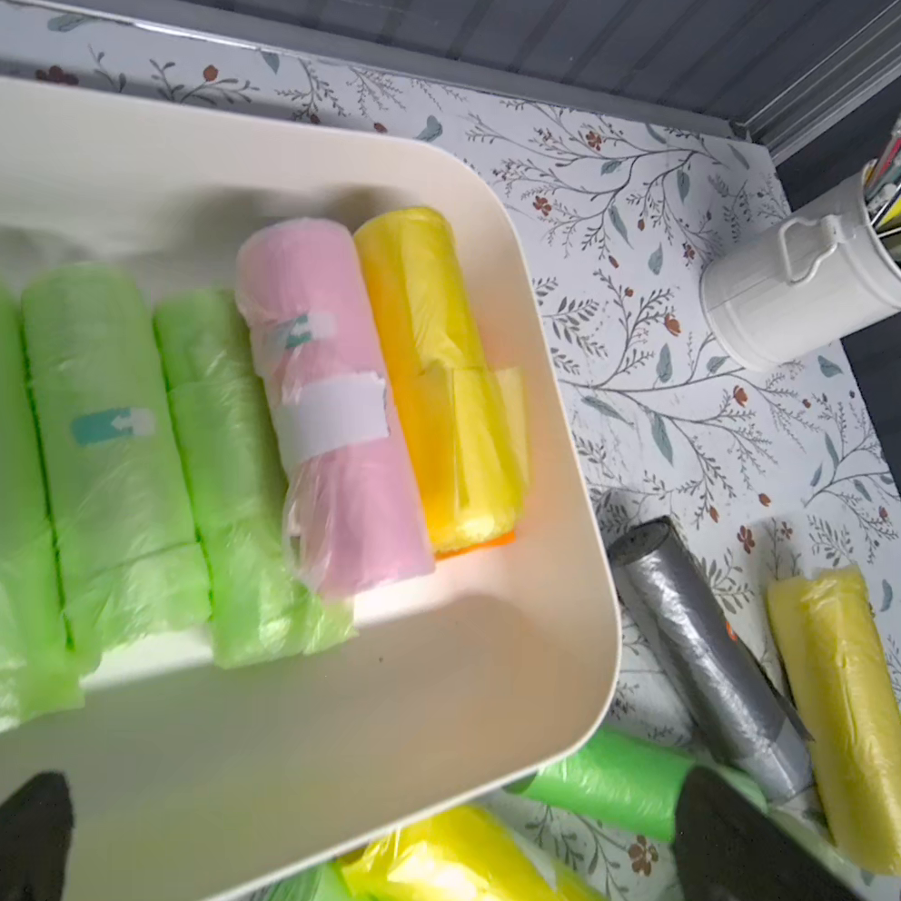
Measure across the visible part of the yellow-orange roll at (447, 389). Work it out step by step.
Physical size: about 13.1 cm
Endpoints: (402, 210), (487, 543)
Apparent size = sqrt((487 - 402)^2 + (543 - 210)^2) = 344 px
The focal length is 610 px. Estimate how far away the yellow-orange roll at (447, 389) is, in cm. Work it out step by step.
Distance = focal length * physical size / apparent size = 610 * 13.1 / 344 = 23.2 cm
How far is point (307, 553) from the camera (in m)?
0.212
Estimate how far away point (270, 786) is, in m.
0.221
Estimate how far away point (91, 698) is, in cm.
23.3
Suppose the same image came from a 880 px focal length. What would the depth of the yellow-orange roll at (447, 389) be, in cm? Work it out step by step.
Distance = focal length * physical size / apparent size = 880 * 13.1 / 344 = 33.5 cm
